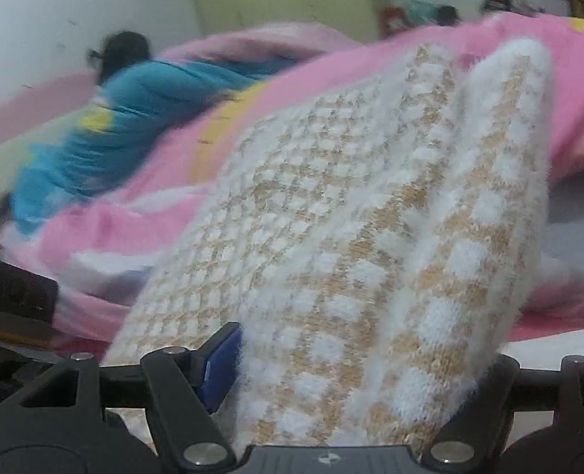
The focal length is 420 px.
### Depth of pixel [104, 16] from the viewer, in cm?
roughly 166.8 cm

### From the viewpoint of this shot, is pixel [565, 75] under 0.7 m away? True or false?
true

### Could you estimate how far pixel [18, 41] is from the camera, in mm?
roughly 1359 mm

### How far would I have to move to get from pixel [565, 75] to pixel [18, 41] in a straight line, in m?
roughly 1.847 m

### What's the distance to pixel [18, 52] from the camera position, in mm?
roughly 1371 mm

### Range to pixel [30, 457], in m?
roughly 0.052 m

